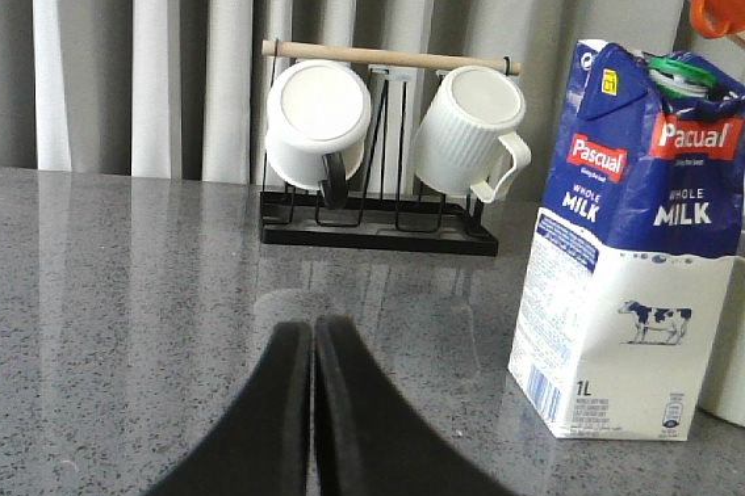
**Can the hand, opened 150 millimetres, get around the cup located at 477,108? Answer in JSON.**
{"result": true}

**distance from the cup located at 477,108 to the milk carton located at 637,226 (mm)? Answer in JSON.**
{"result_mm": 262}

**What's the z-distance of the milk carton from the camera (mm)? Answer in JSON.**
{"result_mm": 296}

